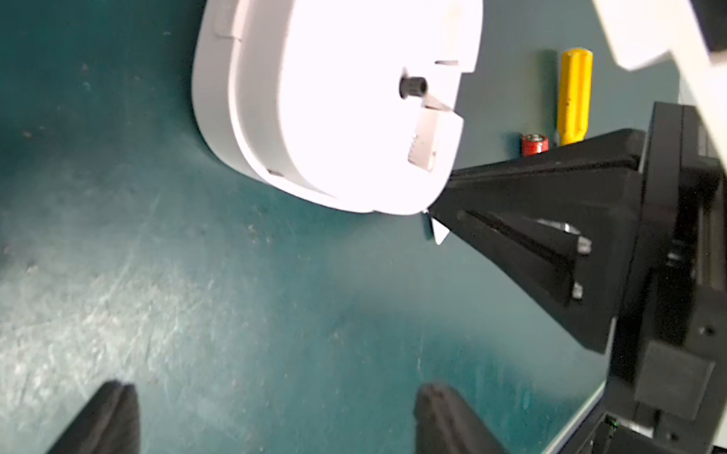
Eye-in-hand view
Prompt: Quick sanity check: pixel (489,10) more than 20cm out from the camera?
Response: yes

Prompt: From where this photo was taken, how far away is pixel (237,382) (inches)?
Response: 6.8in

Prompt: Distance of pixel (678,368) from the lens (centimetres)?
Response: 18.2cm

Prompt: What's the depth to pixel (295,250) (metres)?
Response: 0.181m

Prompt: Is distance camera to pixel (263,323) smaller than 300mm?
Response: yes

